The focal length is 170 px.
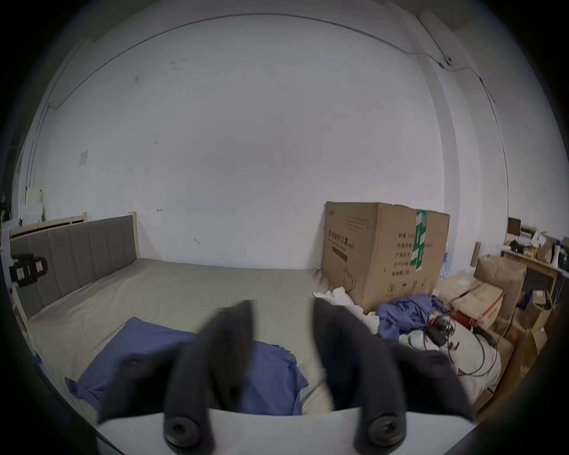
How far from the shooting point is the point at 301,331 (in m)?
0.549

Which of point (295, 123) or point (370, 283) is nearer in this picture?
point (370, 283)

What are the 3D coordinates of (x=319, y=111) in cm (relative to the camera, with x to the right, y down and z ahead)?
(26.4, -87.2, 105.1)

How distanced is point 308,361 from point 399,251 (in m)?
0.541

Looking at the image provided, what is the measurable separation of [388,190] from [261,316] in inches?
50.34

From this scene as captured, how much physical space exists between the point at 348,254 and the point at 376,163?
83.8 centimetres

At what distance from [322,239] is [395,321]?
2.509ft

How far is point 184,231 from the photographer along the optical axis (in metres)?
1.097

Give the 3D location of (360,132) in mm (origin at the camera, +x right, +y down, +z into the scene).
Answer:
(590, -748, 1095)

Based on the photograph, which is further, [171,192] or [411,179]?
[411,179]

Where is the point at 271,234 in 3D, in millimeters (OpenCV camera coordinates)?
(-89, 42, 1157)

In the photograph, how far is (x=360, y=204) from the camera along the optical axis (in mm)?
696

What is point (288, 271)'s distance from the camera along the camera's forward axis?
44.50 inches

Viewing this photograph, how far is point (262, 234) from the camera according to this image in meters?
1.152

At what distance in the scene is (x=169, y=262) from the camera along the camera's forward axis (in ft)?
3.471

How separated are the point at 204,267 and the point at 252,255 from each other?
35.4cm

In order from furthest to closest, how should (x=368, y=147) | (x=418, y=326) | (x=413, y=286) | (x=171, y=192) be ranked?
(x=368, y=147) > (x=171, y=192) > (x=413, y=286) > (x=418, y=326)

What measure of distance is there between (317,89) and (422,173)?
1.198 m

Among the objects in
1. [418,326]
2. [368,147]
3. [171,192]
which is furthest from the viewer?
[368,147]

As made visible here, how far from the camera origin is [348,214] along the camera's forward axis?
816mm

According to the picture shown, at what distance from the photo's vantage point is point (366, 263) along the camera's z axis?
0.623m

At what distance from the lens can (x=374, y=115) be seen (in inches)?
42.41

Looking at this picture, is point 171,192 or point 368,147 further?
point 368,147
